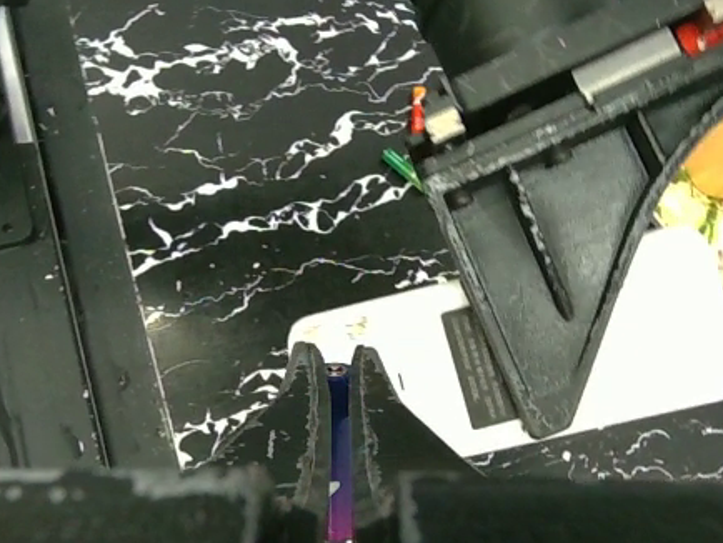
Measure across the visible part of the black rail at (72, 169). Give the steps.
Real span ≈ 4.2 cm
Edges: (44, 176), (105, 162)
Apparent span = √((105 - 44)² + (176 - 162)²) = 63 px
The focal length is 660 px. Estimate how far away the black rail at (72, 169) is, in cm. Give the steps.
Distance from the camera = focal length × real span / apparent span = 660 × 4.2 / 63 = 44.0 cm
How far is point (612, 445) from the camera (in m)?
0.476
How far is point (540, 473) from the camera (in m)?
0.457
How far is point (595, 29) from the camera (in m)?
0.173
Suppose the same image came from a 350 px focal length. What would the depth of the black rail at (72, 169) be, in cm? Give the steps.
Distance from the camera = focal length × real span / apparent span = 350 × 4.2 / 63 = 23.3 cm
